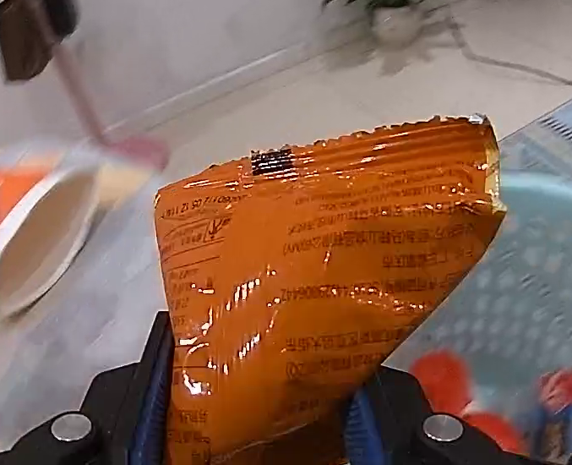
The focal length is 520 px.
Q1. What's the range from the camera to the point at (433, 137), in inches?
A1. 3.4in, roughly.

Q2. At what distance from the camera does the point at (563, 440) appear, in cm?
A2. Its depth is about 36.4cm.

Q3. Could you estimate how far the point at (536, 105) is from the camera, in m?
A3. Estimated at 1.477m.

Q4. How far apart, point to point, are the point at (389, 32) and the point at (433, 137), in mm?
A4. About 1923mm.

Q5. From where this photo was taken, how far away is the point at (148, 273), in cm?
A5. That's 26.0cm.

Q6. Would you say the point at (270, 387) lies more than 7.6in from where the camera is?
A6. no

